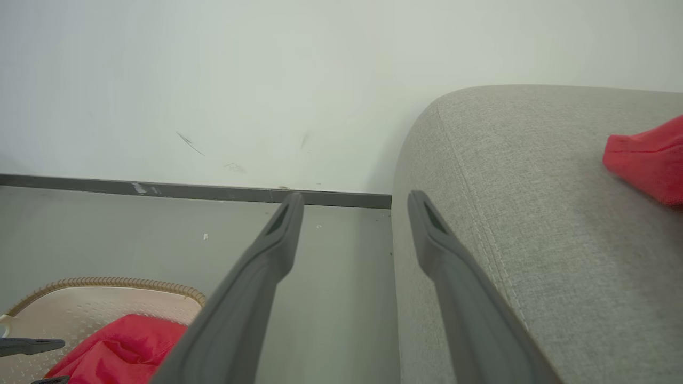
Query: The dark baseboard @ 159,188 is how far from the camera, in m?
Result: 0.679 meters
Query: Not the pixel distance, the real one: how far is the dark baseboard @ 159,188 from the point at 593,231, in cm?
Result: 81.4 centimeters
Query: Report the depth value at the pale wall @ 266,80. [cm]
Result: 45.5 centimeters
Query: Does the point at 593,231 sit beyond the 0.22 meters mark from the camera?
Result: no
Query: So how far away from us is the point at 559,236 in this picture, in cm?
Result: 15.8 centimeters
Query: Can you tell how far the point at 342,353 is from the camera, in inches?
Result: 16.8 inches
